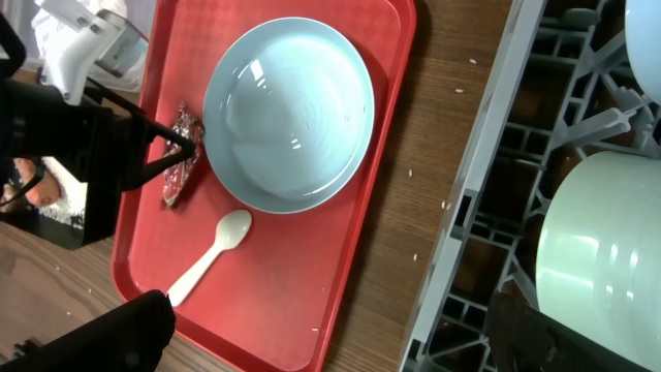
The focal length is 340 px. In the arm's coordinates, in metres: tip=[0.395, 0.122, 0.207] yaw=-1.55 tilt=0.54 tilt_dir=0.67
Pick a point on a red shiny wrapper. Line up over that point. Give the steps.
Red shiny wrapper: pixel (184, 120)
Going straight down, the gripper lands at: (410, 223)
Offset right in the picture ≈ -0.245 m
Offset up in the picture ≈ 0.104 m
Picture right, in the arm's axes = (cos(yaw), sin(yaw)) = (cos(-1.55), sin(-1.55)) = (0.021, -1.000)
Picture up, in the arm's axes = (-sin(yaw), cos(yaw)) = (1.000, 0.021)
Move = offset right × picture right + offset up × picture up = -0.245 × (0.021, -1.000) + 0.104 × (1.000, 0.021) = (0.099, 0.247) m
Goal = tip + move = (0.395, 0.122) + (0.099, 0.247) = (0.494, 0.369) m
Distance to move = √(0.099² + 0.247²) = 0.266 m
Lined up to begin with (within 0.02 m)? 0.266 ≥ 0.02, so no
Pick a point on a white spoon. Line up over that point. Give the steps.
White spoon: pixel (232, 227)
Going straight down, the gripper lands at: (410, 223)
Offset right in the picture ≈ -0.184 m
Offset up in the picture ≈ -0.013 m
Picture right, in the arm's axes = (cos(yaw), sin(yaw)) = (cos(-1.55), sin(-1.55)) = (0.021, -1.000)
Picture up, in the arm's axes = (-sin(yaw), cos(yaw)) = (1.000, 0.021)
Move = offset right × picture right + offset up × picture up = -0.184 × (0.021, -1.000) + (-0.013) × (1.000, 0.021) = (-0.017, 0.184) m
Goal = tip + move = (0.395, 0.122) + (-0.017, 0.184) = (0.378, 0.306) m
Distance to move = √((-0.017)² + 0.184²) = 0.185 m
Lined up to begin with (within 0.02 m)? 0.185 ≥ 0.02, so no
